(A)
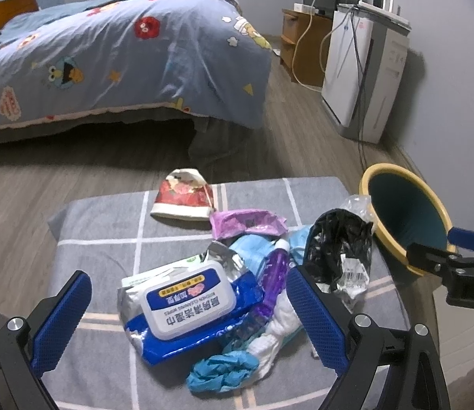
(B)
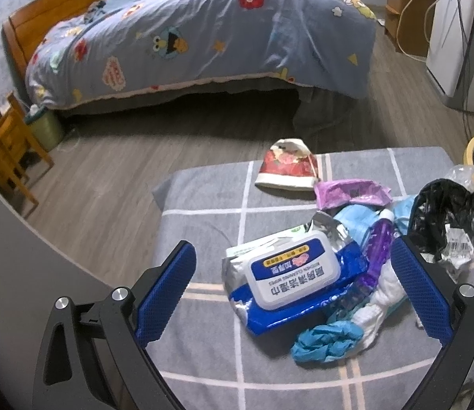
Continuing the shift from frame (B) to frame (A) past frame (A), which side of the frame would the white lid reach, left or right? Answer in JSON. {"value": "left"}
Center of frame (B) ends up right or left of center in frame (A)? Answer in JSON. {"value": "left"}
